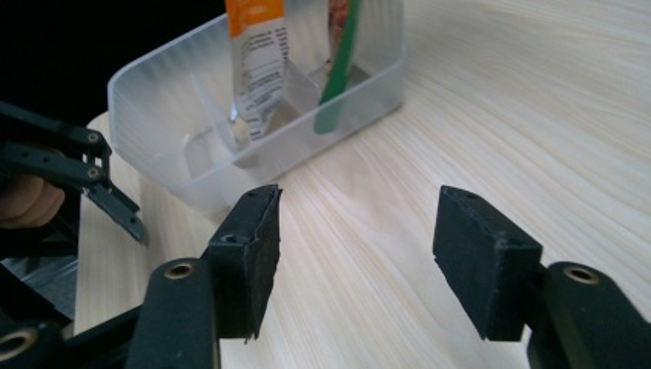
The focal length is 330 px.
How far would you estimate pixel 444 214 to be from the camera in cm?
9.7

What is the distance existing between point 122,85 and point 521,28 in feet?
1.27

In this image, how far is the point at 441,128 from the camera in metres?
0.28

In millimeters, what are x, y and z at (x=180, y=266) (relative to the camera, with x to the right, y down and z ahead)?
(-29, 17, 68)

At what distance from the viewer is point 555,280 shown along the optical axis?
0.06 metres

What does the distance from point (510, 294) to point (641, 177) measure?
21.1cm

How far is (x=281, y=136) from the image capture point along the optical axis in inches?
10.05

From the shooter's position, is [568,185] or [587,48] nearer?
[568,185]

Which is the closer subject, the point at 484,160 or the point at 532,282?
the point at 532,282

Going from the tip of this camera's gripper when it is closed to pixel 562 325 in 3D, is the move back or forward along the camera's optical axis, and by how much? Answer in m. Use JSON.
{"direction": "back", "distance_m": 0.055}

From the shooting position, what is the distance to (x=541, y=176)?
228mm

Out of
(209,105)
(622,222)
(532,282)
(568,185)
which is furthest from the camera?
(209,105)

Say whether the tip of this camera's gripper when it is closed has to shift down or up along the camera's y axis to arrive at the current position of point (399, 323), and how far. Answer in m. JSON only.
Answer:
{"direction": "down", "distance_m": 0.075}

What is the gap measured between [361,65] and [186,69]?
179mm

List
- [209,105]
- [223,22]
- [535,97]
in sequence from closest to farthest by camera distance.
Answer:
[535,97], [223,22], [209,105]

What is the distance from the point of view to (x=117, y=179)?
361 mm

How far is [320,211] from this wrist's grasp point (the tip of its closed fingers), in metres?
0.15

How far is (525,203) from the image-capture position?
0.719ft

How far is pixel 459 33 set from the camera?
0.36 metres

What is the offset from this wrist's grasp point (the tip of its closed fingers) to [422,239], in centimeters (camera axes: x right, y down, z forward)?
(5.7, 3.0, 11.2)

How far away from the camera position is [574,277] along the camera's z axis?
64 millimetres

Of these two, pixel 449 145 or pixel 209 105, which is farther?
pixel 209 105

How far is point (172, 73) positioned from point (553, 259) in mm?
345

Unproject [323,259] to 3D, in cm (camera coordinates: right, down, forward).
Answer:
(-0.1, 5.2, 23.5)

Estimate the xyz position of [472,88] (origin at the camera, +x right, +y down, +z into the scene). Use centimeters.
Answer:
(13.2, -8.7, 30.0)

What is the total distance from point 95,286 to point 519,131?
0.36 metres

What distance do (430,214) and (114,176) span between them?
336 millimetres
